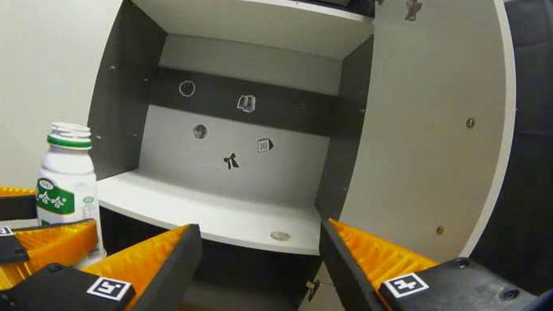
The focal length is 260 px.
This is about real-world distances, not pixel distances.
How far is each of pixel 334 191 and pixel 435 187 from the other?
317mm

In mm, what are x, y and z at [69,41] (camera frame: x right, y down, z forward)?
(-305, -174, 247)

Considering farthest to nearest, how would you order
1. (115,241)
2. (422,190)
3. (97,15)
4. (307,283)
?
(115,241)
(307,283)
(97,15)
(422,190)

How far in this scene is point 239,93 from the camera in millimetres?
598

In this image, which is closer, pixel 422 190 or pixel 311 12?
pixel 422 190

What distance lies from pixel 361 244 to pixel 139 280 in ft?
0.344

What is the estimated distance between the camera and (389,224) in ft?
0.869

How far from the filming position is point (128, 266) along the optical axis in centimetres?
9.3

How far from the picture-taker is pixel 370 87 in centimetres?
38.0

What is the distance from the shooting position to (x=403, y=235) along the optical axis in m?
0.229

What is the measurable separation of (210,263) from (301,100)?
53.9 centimetres

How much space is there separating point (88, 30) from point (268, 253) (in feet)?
2.518

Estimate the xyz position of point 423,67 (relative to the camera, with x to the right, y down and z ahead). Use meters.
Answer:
(0.162, -0.099, 0.228)

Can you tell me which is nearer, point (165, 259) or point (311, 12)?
point (165, 259)

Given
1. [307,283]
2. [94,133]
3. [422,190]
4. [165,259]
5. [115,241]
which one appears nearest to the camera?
[165,259]

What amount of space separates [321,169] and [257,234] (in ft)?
0.892

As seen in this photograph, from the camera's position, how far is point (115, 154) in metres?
0.493

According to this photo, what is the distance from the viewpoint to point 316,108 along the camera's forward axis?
0.613 meters

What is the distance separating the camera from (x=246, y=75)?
0.592 m

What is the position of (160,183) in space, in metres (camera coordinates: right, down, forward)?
(-0.274, 0.086, 0.568)

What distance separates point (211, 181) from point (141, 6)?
1.637ft

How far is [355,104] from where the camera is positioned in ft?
1.529

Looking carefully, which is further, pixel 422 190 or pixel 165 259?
pixel 422 190
